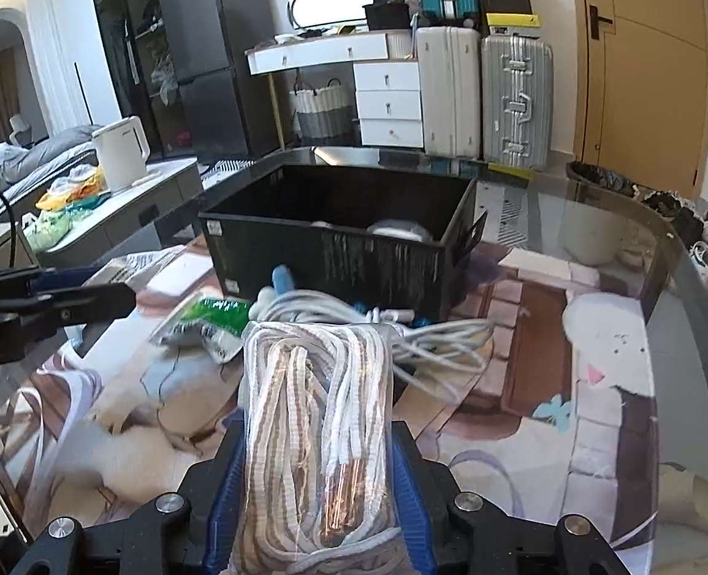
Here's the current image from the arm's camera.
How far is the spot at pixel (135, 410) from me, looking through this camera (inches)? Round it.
Looks like 8 in.

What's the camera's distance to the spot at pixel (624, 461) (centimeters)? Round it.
Somewhere near 15 cm.

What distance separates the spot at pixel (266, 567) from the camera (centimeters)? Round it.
It's about 8 cm away.

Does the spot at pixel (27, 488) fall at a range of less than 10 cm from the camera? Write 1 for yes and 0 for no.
0

